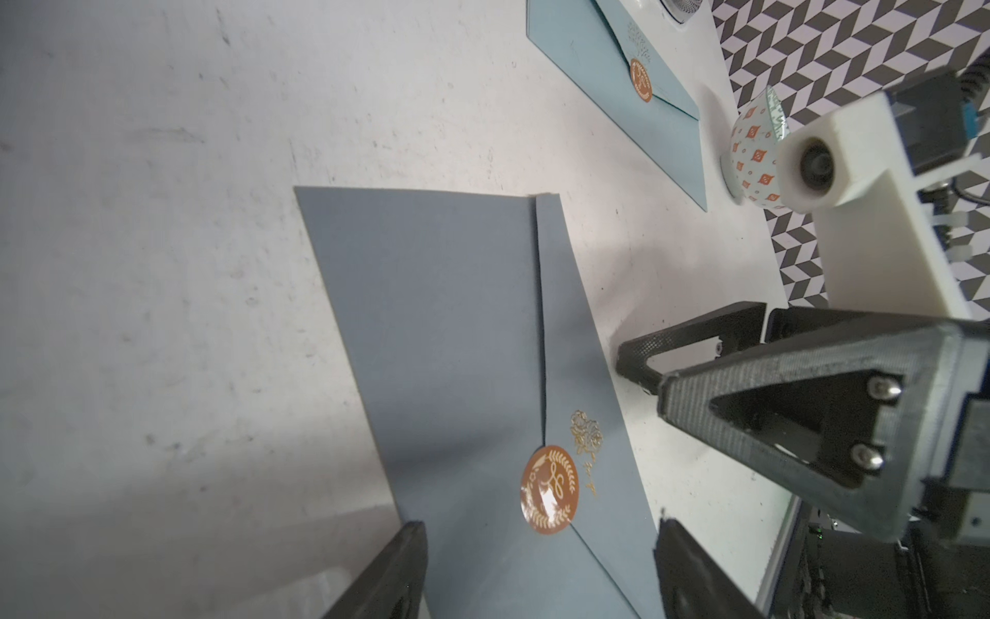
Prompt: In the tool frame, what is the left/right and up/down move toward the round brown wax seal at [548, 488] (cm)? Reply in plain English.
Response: The alignment correction needed for the round brown wax seal at [548, 488] in the end effector's frame is 0.9cm to the right and 2.5cm down.

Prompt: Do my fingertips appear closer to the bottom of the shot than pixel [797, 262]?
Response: Yes.

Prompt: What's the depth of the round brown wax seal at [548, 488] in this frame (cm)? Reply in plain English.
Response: The camera's distance to the round brown wax seal at [548, 488] comes out to 13.6cm.

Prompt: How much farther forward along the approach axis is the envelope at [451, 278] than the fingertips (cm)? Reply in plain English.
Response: The approach depth from the fingertips to the envelope at [451, 278] is about 5.7cm.

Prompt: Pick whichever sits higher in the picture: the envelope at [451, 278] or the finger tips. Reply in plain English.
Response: The envelope at [451, 278] is higher in the picture.

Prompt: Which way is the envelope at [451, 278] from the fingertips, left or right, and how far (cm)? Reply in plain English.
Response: Taken left-right from the claw, the envelope at [451, 278] is located 2.6cm to the left.

